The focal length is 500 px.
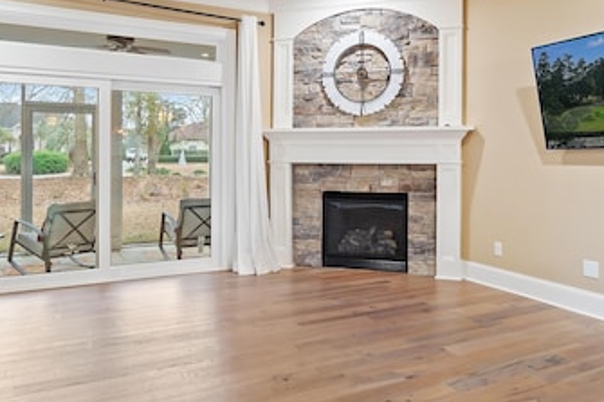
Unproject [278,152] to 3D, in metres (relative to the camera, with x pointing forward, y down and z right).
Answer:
(5.73, -0.57, -0.26)

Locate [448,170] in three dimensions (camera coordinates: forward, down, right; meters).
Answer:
(5.14, -0.33, 1.52)

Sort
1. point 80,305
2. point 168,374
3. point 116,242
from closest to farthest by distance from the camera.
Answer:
point 168,374 < point 80,305 < point 116,242

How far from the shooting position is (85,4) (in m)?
4.90

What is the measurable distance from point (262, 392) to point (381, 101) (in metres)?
3.49

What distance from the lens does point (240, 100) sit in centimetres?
551

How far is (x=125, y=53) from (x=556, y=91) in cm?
411

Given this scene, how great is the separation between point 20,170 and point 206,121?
188 centimetres

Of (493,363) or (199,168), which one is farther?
(199,168)

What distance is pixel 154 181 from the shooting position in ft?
17.9

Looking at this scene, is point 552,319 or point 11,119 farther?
point 11,119

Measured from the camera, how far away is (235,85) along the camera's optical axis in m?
5.61

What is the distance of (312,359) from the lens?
3173 millimetres

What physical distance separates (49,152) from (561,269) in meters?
4.80

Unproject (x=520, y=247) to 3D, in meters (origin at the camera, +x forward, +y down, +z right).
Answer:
(4.59, 0.42, 2.02)

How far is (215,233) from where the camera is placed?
5.72 m

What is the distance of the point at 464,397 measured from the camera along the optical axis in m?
2.64

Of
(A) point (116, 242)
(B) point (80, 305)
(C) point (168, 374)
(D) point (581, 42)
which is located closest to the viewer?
(C) point (168, 374)

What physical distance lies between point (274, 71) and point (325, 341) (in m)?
3.32

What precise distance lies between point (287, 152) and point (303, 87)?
757 millimetres

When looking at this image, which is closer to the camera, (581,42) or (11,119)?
(581,42)

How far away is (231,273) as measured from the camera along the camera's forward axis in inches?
219

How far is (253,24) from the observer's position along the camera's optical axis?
5.46 m
